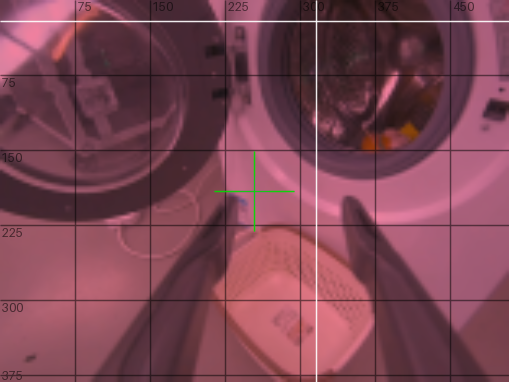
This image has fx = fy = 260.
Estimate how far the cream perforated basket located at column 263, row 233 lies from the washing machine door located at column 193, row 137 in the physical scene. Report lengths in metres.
0.260 metres
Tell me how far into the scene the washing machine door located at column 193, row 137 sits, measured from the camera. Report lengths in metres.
0.515 metres
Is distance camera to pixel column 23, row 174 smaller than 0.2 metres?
no
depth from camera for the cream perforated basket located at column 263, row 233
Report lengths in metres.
0.608 metres
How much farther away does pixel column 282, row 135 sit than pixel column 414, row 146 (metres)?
0.175 metres
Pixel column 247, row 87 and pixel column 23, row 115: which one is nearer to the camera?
pixel column 23, row 115
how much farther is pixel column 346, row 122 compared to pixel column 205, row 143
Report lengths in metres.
0.248 metres
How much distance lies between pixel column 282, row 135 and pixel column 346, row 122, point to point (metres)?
0.362 metres
